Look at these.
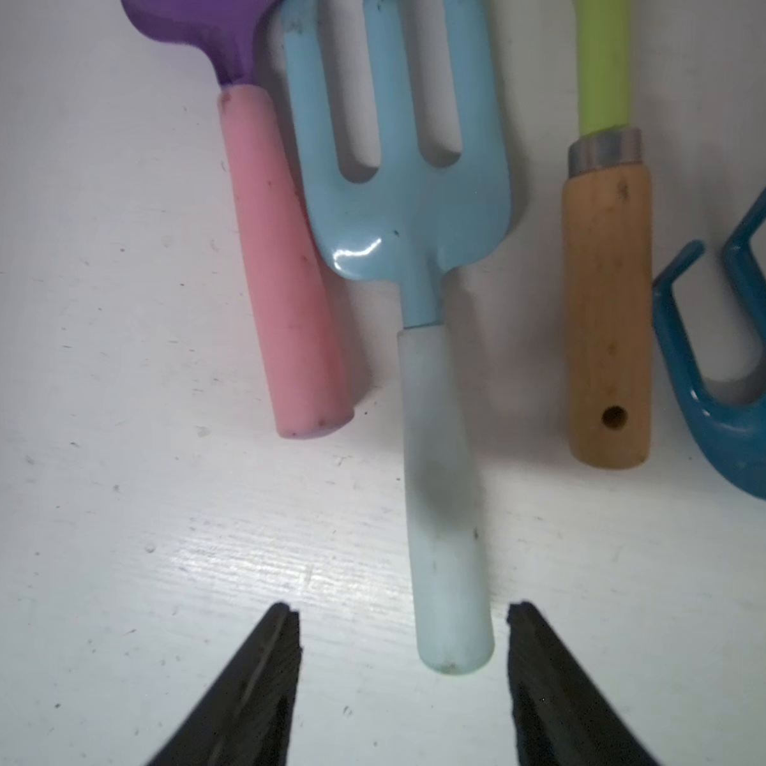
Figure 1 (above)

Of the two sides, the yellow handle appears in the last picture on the right.
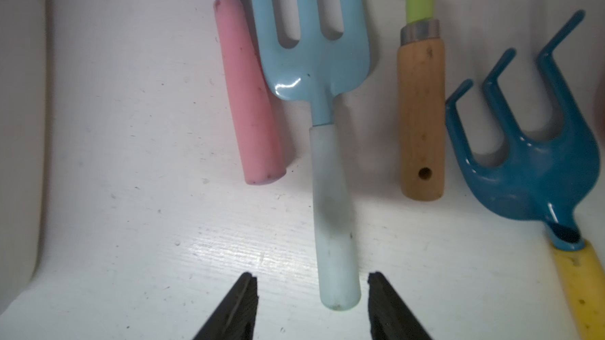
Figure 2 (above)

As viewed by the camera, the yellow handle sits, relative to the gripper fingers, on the right.
